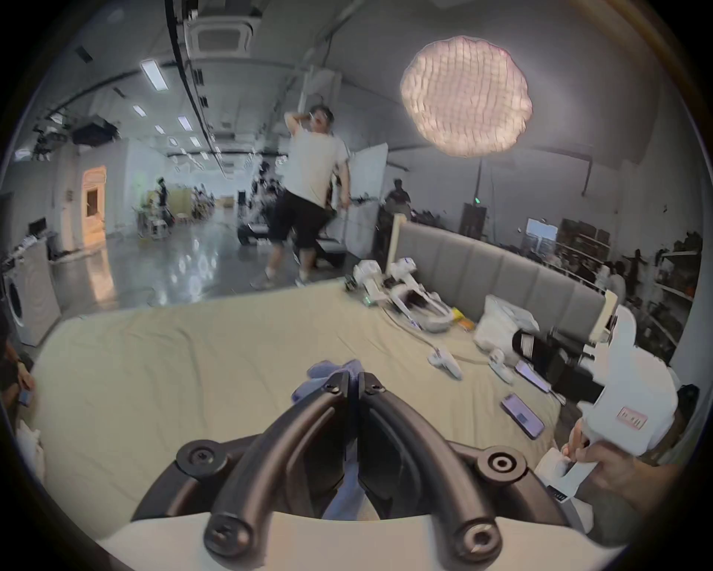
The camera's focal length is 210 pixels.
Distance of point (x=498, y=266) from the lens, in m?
Approximately 0.754 metres
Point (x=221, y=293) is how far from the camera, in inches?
Approximately 69.3 inches
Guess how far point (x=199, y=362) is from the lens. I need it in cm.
Approximately 45.2 centimetres
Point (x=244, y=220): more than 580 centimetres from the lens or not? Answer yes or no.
No
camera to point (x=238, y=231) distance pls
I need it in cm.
Approximately 331.6 centimetres
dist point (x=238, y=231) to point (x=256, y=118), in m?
Approximately 4.898 metres
